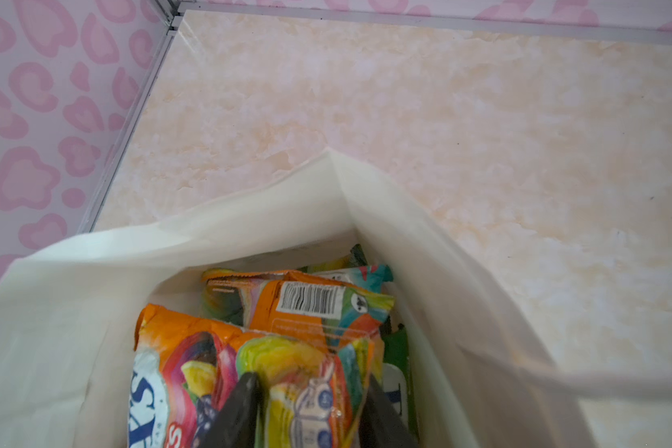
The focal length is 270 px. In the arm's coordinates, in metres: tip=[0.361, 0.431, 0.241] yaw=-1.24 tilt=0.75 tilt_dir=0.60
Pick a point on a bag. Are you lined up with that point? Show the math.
Bag: at (29, 406)
Going straight down, the gripper lands at: (301, 386)
Error right in the image ≈ -0.122 m
Error up in the image ≈ -0.013 m
Image right, in the arm's axes = (cos(yaw), sin(yaw)) = (cos(-1.24), sin(-1.24)) = (0.325, -0.946)
Image up, in the arm's axes = (-sin(yaw), cos(yaw)) = (0.946, 0.325)
Move = error right × image right + error up × image up = -0.122 × (0.325, -0.946) + (-0.013) × (0.946, 0.325) = (-0.052, 0.111) m
New position = tip + move = (0.361, 0.431) + (-0.052, 0.111) = (0.309, 0.542) m
Length of the move = √((-0.052)² + 0.111²) = 0.123 m
Lined up (within 0.02 m)? 0.123 ≥ 0.02, so no
